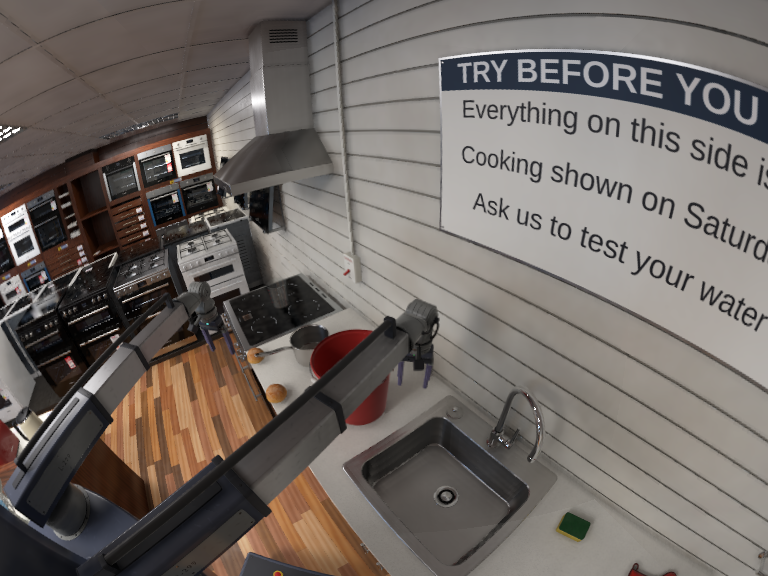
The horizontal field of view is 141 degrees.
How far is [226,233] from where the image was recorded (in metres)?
2.889

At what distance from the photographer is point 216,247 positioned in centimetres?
263.4

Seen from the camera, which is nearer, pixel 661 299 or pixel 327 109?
pixel 661 299

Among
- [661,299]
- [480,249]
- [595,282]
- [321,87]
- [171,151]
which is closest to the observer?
[661,299]

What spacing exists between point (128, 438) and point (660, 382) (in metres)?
3.195

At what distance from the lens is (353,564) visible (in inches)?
47.47

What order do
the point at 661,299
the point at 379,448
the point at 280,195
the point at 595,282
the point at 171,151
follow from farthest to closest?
the point at 171,151 → the point at 280,195 → the point at 379,448 → the point at 595,282 → the point at 661,299

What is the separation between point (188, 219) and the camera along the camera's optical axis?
14.847ft

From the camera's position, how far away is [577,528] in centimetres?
59.8

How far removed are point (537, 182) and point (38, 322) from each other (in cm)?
370.8

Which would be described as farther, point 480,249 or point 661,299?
point 480,249

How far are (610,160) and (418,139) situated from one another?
570mm

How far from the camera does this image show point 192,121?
433.8 cm

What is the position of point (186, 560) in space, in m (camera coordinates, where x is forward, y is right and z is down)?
(0.233, -0.254, 0.350)

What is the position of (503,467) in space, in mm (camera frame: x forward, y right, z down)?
(869, 397, 596)

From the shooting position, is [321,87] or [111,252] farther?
[111,252]

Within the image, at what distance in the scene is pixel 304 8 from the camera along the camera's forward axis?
925 mm

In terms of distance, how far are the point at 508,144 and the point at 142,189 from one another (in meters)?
5.428

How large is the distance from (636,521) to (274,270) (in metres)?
3.253

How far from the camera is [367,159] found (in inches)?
44.05

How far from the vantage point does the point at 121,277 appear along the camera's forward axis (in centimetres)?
224.6

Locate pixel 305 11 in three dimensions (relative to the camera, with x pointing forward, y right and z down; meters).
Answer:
(0.961, -0.344, -1.213)

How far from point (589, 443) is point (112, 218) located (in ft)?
19.816
